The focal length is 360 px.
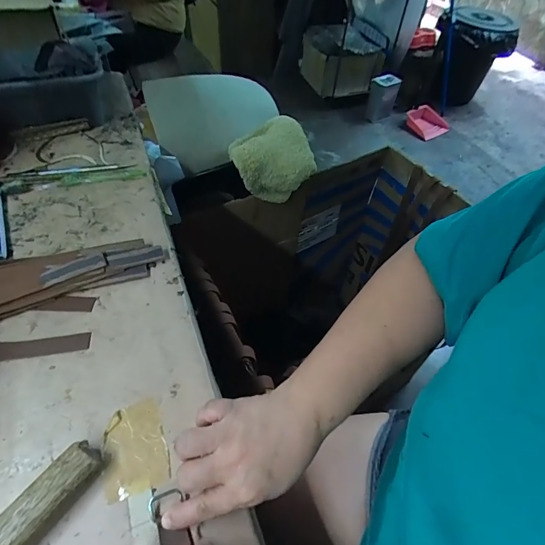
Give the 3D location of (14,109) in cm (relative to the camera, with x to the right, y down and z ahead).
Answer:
(-38.0, -24.1, 53.6)

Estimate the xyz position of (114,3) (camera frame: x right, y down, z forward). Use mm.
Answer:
(-512, -872, 1178)

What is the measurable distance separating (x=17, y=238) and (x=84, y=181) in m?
0.118

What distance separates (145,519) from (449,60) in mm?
2486

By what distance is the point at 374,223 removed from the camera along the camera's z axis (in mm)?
1079

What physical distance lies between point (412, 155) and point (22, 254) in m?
2.048

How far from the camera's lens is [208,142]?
2.779ft

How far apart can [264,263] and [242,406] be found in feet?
2.487

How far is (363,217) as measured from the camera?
1.099 m

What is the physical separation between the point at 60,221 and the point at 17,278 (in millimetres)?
107

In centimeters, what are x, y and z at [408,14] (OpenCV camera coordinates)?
(68.5, -129.8, 182.9)

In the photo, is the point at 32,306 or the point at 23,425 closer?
the point at 23,425

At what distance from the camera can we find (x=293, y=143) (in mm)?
693

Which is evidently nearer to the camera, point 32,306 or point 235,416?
point 235,416

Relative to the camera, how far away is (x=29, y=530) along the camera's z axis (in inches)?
10.00

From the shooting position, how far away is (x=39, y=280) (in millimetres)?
390

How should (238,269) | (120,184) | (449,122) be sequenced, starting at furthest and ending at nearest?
(449,122) > (238,269) > (120,184)

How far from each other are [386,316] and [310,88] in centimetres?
244.0

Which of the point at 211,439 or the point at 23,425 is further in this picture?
the point at 23,425

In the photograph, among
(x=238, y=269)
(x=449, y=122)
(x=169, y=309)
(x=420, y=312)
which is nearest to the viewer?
(x=420, y=312)

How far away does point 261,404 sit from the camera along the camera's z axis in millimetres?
289

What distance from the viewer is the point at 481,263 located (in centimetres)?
25.0

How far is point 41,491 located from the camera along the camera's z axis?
268 millimetres
